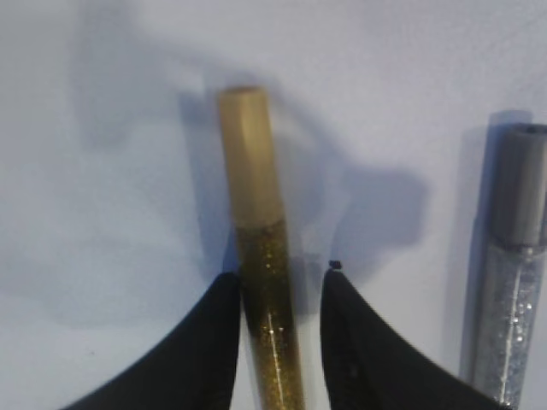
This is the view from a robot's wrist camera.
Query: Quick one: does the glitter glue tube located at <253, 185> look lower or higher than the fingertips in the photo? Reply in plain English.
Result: The glitter glue tube located at <253, 185> is higher in the photo.
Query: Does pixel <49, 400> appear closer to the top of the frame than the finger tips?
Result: No.
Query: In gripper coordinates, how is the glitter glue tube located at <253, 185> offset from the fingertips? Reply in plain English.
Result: Go 0.7cm to the left, 3.7cm up and 0.3cm back.
